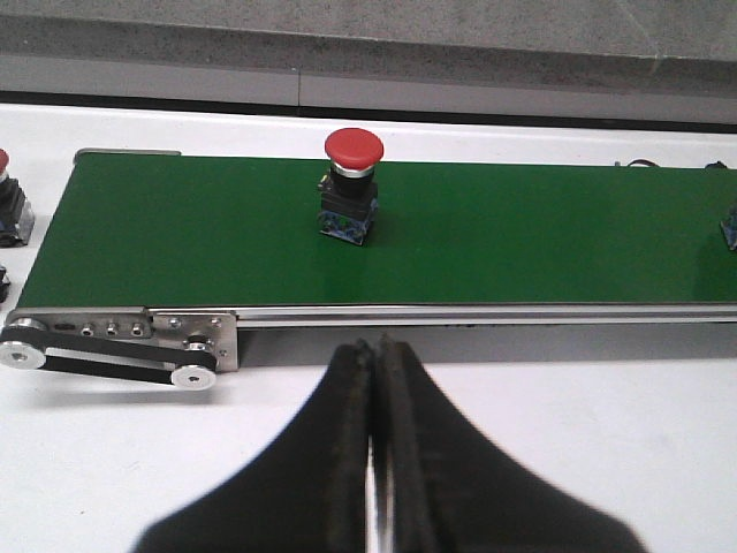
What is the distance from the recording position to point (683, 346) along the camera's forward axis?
17.81 inches

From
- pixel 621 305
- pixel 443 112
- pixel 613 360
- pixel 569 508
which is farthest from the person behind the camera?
pixel 443 112

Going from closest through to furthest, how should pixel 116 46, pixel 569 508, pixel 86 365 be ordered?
1. pixel 569 508
2. pixel 86 365
3. pixel 116 46

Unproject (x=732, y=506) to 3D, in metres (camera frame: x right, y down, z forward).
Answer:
(0.235, 0.165, 0.366)

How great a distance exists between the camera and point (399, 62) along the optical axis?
572 millimetres

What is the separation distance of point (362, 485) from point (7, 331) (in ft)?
1.037

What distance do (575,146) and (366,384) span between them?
58.9 centimetres

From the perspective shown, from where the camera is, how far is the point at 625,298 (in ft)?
1.262

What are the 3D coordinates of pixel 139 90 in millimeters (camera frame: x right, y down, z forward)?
(-237, -166, 588)

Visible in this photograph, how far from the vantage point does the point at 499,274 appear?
0.390 m

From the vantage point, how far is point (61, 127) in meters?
0.560

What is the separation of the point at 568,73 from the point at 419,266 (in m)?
0.330

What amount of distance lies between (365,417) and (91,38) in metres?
0.560

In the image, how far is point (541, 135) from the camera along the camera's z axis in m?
0.636

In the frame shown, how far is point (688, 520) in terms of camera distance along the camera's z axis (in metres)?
0.358

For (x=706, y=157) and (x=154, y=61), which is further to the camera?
(x=706, y=157)

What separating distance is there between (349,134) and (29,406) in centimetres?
27.0

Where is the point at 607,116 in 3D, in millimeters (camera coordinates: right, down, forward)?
(273, -153, 652)

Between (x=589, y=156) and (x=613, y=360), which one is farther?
(x=589, y=156)

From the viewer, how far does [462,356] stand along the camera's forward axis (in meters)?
0.427

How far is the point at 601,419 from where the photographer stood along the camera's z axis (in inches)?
15.78

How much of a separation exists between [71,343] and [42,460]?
7.9 cm

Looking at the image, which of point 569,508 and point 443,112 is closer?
point 569,508
